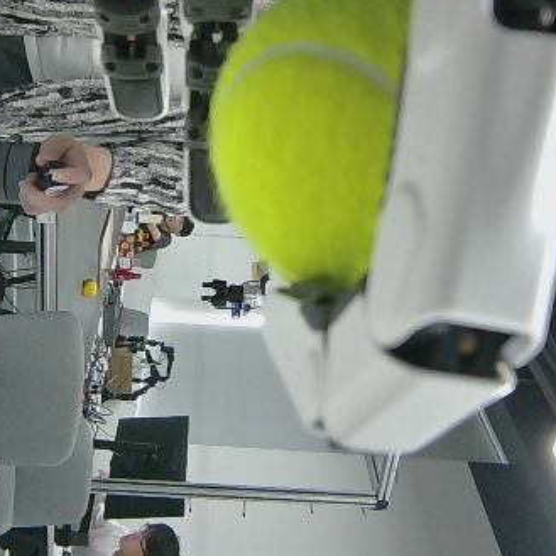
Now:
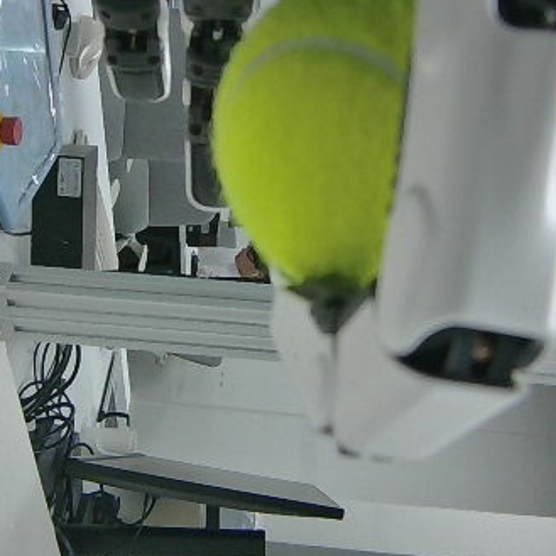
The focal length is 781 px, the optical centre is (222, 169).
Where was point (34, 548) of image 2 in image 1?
out of view
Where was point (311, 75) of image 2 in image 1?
moved
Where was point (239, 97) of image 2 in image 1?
moved
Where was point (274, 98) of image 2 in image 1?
moved
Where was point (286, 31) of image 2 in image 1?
moved
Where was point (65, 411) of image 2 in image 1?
out of view
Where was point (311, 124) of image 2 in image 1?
moved
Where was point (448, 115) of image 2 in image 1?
moved
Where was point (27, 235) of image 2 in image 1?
out of view
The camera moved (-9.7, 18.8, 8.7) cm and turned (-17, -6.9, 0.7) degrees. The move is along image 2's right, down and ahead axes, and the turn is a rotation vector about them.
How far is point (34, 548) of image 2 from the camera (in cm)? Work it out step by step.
Match in image 1: out of view, so can't triangulate
Depth by eye: about 90.3 cm
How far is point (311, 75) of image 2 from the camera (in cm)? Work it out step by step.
Match in image 1: it moved, so can't triangulate
Depth by eye: about 11.0 cm
